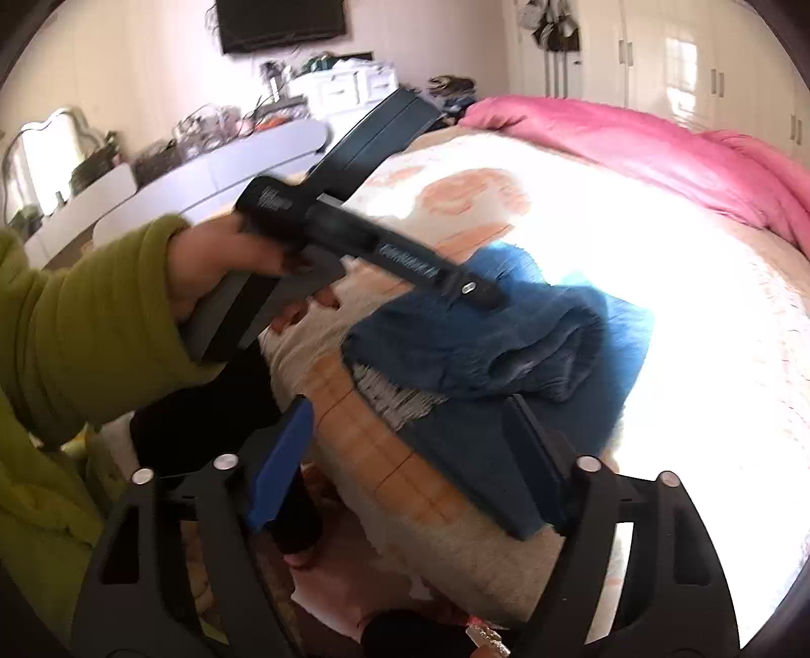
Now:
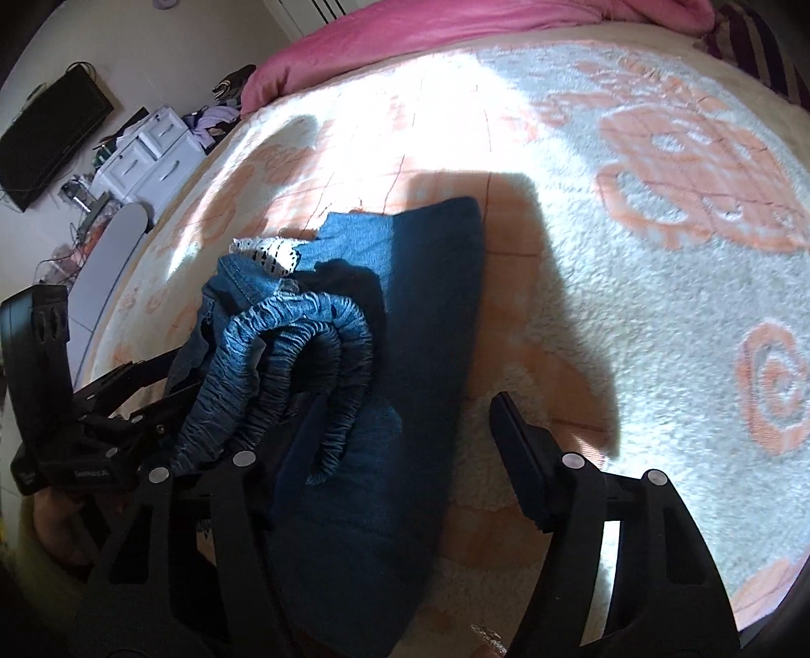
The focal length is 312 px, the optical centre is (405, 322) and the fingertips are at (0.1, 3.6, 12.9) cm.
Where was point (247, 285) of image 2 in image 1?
[520, 289]
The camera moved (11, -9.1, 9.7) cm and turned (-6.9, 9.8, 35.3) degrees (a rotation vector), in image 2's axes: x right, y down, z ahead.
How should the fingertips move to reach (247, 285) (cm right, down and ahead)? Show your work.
Match in image 1: (520, 289)
Lens distortion: too large to triangulate
Depth ≈ 15.9 cm
Right of the camera ≈ -8.9 cm
Down from the camera ≈ -2.1 cm
From the fingertips = (right, down, depth) - fingertips = (-8.9, -2.1, 15.9) - (0.1, 3.6, 12.9) = (-9.0, -5.7, 3.0) cm
Is that point where the fingertips would close? no
